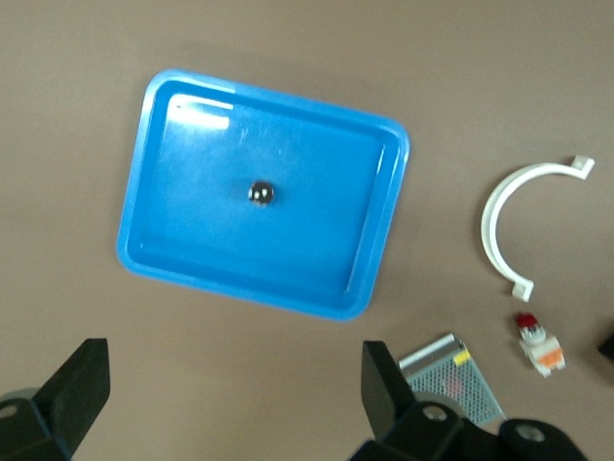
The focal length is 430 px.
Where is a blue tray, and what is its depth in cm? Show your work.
Location: (200, 229)
Endpoints: (131, 165), (388, 225)
Size in pixels = sqrt((388 - 131)**2 + (225 - 165)**2) = 264 px
True size ~ 33.3 cm
Distance from the camera = focal length * true size / size in pixels = 430 * 33.3 / 264 = 54.2 cm
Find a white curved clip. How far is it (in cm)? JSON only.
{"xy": [583, 163], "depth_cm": 53.5}
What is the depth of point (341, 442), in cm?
61.3
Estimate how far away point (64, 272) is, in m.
0.586
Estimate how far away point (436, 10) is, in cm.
53.7
